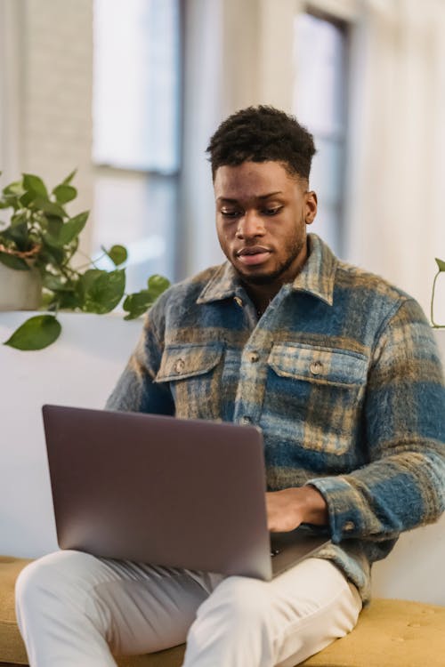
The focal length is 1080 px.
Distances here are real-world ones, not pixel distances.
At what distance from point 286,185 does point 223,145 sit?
12 centimetres

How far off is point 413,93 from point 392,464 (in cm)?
487

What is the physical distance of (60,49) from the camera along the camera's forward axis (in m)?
4.13

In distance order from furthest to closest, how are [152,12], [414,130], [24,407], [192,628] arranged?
[414,130]
[152,12]
[24,407]
[192,628]

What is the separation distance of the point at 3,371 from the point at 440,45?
4582mm

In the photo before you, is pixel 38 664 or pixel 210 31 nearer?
pixel 38 664

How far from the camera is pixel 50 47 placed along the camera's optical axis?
4074 mm

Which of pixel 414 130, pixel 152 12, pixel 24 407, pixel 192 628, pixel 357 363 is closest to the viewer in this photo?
pixel 192 628

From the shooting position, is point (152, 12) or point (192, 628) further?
point (152, 12)

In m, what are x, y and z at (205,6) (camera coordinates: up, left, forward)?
(1.51, 0.08, 4.97)

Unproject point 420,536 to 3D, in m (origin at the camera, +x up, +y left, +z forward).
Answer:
(-0.36, -0.35, 1.93)

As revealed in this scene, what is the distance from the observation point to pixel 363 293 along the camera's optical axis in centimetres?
176

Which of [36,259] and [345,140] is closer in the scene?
[36,259]

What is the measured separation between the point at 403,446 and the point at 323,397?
0.56ft

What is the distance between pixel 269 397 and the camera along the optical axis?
1760 mm

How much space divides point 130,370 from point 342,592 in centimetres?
60

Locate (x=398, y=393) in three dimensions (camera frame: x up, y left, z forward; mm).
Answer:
(-92, -268, 1646)

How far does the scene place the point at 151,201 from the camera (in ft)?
16.3

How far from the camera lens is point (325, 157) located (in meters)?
6.16

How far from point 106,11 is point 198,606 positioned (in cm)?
348

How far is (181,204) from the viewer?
200 inches

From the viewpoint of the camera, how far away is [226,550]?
1.43 m

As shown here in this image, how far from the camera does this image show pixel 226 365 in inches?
71.6
